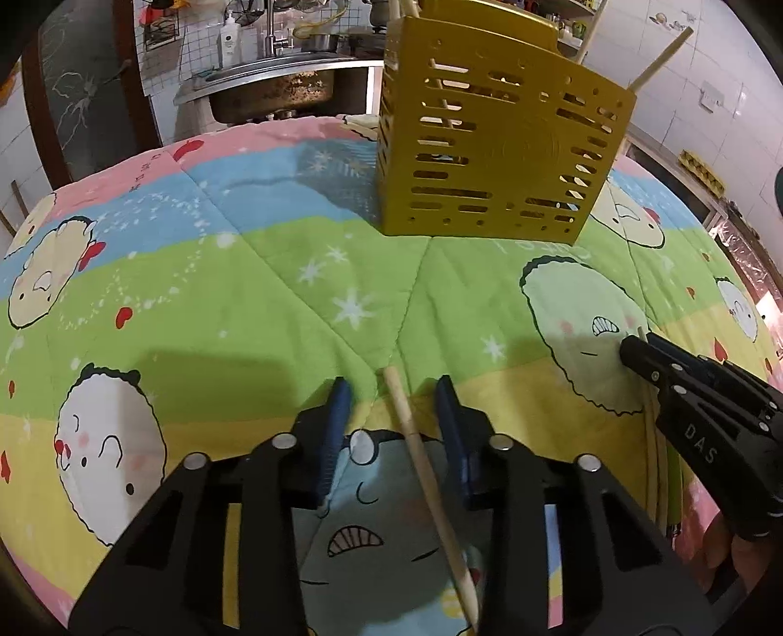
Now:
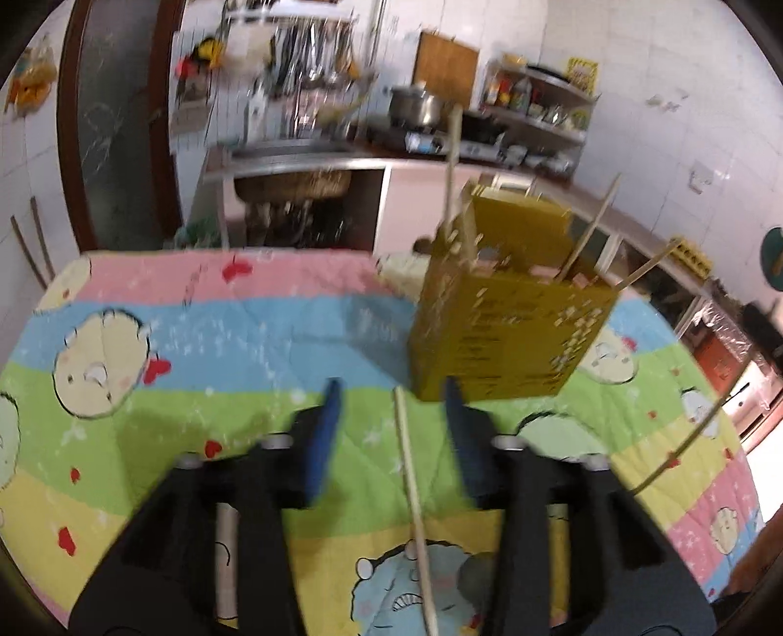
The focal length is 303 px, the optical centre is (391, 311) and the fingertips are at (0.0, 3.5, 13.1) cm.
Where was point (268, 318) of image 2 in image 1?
[211, 176]
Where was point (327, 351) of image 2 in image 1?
[271, 189]
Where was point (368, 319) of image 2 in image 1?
[325, 159]
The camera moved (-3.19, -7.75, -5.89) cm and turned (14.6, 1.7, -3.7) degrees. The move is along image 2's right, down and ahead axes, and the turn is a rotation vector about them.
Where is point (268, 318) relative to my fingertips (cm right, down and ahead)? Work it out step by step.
In image 1: (211, 176)
Lens distortion: too large to triangulate
Depth by eye ≈ 28.4 cm
Right of the camera ≈ -12.2 cm
Down from the camera ≈ 0.7 cm
Offset = (right, down, depth) - fingertips = (-12.2, 0.7, 28.4) - (0.0, 3.5, 13.1) = (-12.2, -2.8, 15.3) cm
Is that point where the fingertips would close? no
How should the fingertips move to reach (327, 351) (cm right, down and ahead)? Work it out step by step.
In image 1: (271, 189)
Lens distortion: too large to triangulate
Depth by eye ≈ 26.7 cm
Right of the camera = (x - centre x) × depth / focal length = (327 - 391) × 26.7 / 303 = -5.6 cm
Down from the camera = (y - centre y) × depth / focal length = (351 - 311) × 26.7 / 303 = 3.5 cm
Offset = (right, down, depth) - fingertips = (-5.6, 3.5, 26.7) - (0.0, 3.5, 13.1) = (-5.6, 0.0, 13.6) cm
Is that point where the fingertips would close? no
